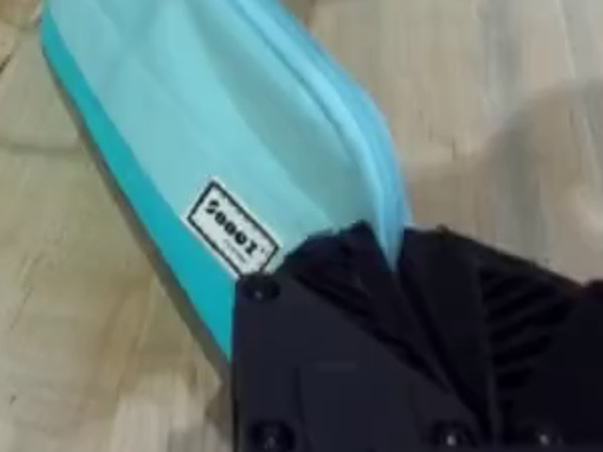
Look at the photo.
Which is further into the scene, pixel x=270, y=442 or pixel x=471, y=159? Reply in plain English.
Answer: My answer is pixel x=471, y=159.
Can you tell me which is farther away, pixel x=173, y=61 or pixel x=461, y=272? Reply in plain English.
Answer: Pixel x=173, y=61 sits farther back.
Could you work out the distance between pixel x=173, y=61 and pixel x=471, y=159? Reply in plain English.
Answer: Around 17.4 cm.
What's the camera's distance to pixel x=336, y=446? Reply in plain English.
Answer: That's 10.5 cm.
How far away from the viewer does pixel x=175, y=436 sit? Reply in plain English.
Answer: About 23.6 cm.
Estimate depth: pixel x=312, y=406. Reply in plain English.
Answer: It's roughly 11.2 cm from the lens.
Distance from pixel x=461, y=272 to pixel x=270, y=442? Reply in plain English.
Answer: ~6.0 cm
